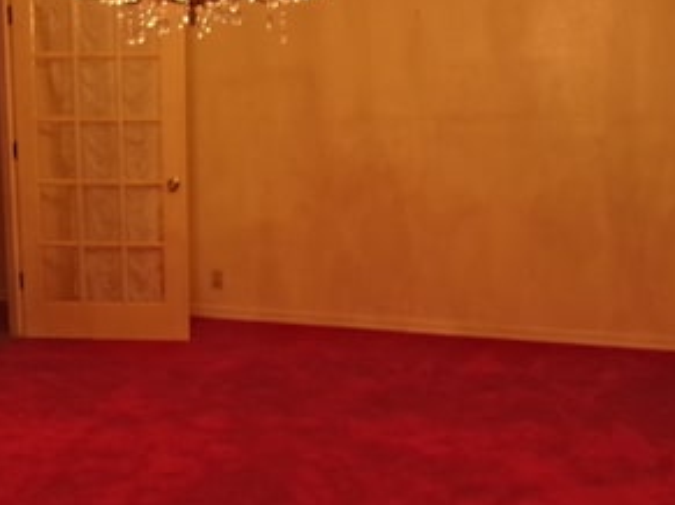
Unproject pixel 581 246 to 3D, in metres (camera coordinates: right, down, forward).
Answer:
(1.36, -0.03, 6.25)

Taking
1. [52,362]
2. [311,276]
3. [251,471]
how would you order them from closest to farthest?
[251,471] < [52,362] < [311,276]

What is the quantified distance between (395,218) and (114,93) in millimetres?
1787

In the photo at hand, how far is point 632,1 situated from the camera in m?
6.01

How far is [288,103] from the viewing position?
667 centimetres

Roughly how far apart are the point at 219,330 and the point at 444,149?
5.61 ft

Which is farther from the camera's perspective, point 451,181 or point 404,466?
point 451,181

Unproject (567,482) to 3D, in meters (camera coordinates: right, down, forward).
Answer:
(0.84, 0.85, 4.01)

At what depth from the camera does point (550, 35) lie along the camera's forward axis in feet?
20.2

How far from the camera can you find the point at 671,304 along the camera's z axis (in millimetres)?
6138

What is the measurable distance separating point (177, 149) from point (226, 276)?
1056 millimetres

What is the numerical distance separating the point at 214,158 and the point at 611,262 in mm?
2467

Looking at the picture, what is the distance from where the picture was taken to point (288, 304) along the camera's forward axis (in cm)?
682

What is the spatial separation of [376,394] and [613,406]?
1077 mm

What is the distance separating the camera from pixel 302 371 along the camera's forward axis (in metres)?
5.59

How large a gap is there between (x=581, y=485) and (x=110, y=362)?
2723mm

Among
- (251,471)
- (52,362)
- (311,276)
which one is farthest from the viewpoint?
(311,276)

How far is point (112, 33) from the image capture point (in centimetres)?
619

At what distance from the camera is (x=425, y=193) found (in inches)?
256

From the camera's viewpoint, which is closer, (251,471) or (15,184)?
(251,471)

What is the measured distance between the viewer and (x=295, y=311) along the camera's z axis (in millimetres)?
6810

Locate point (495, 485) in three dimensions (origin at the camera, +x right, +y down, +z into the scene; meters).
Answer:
(0.57, 0.85, 3.97)
